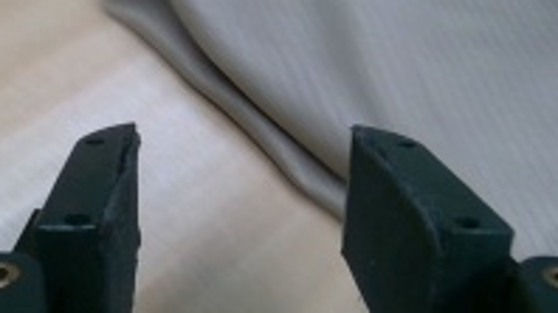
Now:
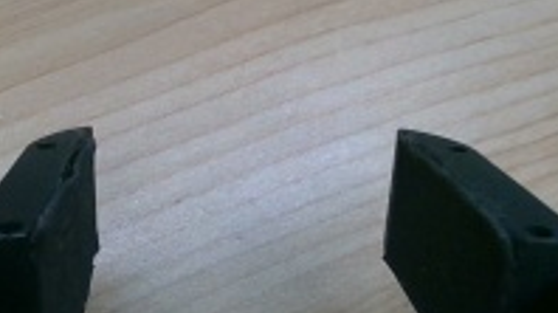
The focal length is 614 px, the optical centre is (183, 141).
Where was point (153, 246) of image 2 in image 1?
out of view
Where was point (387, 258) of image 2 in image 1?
on the gripper
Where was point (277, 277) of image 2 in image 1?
out of view
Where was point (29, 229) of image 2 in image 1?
on the gripper
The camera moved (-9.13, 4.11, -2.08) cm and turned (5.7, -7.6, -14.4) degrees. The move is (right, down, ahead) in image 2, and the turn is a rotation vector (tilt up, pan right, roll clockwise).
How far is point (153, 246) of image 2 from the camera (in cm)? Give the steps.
In image 1: out of view, so can't triangulate
Estimated depth ≈ 12.1 cm
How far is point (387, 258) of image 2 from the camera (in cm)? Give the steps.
In image 1: it moves with the camera, so can't triangulate
Estimated depth ≈ 11.8 cm
